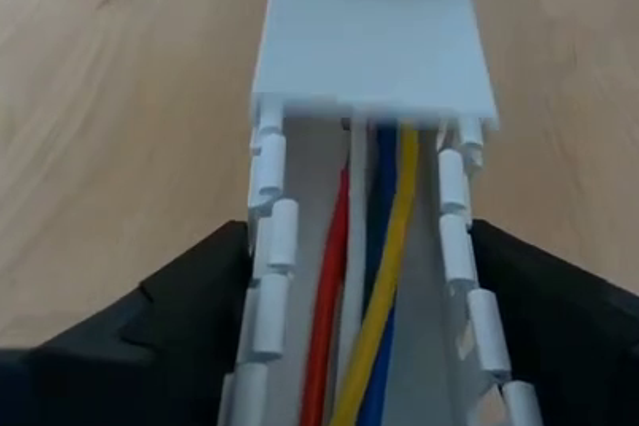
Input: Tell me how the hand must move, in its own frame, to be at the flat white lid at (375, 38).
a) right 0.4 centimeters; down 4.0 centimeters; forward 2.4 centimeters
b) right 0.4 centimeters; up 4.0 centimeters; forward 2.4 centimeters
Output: b) right 0.4 centimeters; up 4.0 centimeters; forward 2.4 centimeters
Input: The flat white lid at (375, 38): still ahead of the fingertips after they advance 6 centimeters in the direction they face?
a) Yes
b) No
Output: b) No
